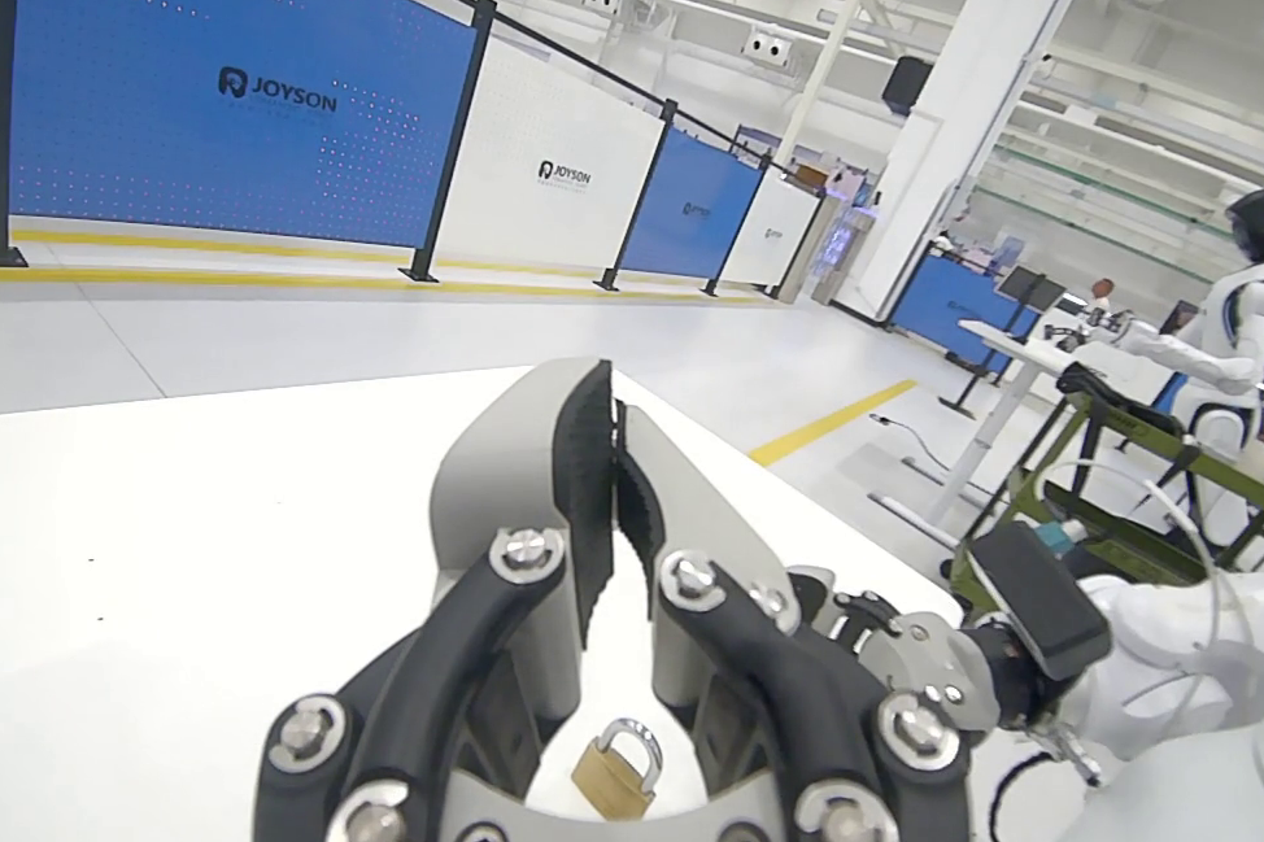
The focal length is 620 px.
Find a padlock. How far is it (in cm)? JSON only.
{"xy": [617, 771], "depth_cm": 33.1}
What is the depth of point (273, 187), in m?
2.129
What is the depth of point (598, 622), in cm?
47.1
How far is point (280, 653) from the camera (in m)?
0.351
